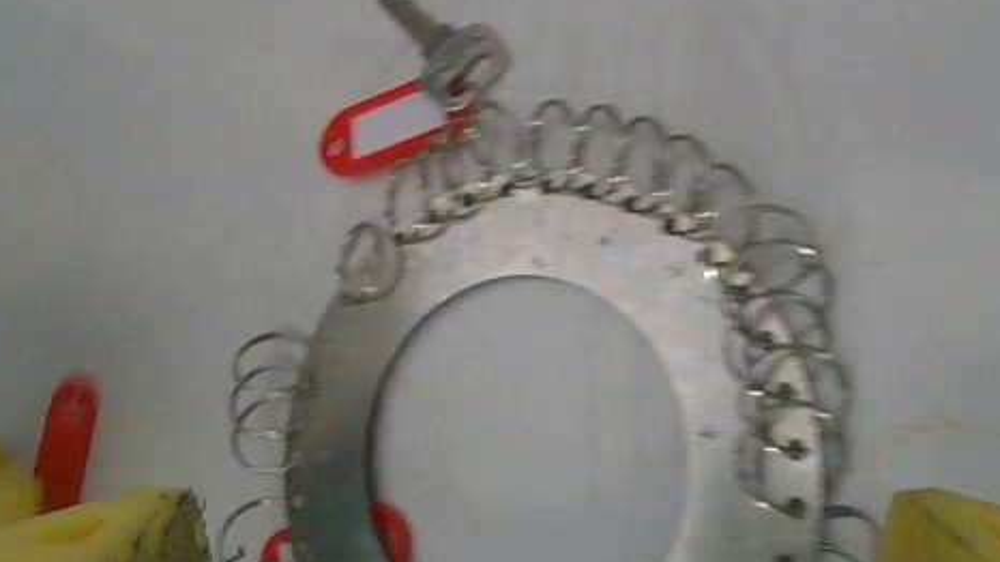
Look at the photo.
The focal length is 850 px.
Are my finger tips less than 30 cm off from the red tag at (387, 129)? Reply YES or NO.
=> YES
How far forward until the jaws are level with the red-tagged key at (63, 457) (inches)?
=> 5.6 in
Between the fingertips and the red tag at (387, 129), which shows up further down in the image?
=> the fingertips
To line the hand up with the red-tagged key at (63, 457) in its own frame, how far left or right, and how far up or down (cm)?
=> left 15.7 cm, down 12.1 cm
